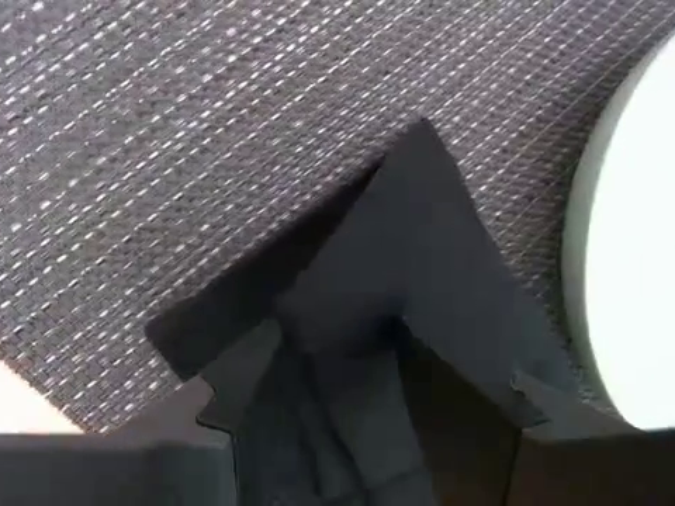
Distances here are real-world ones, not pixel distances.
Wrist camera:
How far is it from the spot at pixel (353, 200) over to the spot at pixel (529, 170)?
About 8.5cm apart.

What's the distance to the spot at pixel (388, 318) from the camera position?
16.0cm or so.

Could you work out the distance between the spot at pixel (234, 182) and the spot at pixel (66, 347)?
I'd say 7.6cm.

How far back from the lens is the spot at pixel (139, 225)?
About 14.1cm from the camera.

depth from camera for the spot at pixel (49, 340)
Looks like 13.5cm.

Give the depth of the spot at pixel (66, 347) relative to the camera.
The spot at pixel (66, 347) sits about 13.7cm away.

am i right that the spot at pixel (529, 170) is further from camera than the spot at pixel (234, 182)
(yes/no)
yes

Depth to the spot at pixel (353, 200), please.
That's 16.4cm.

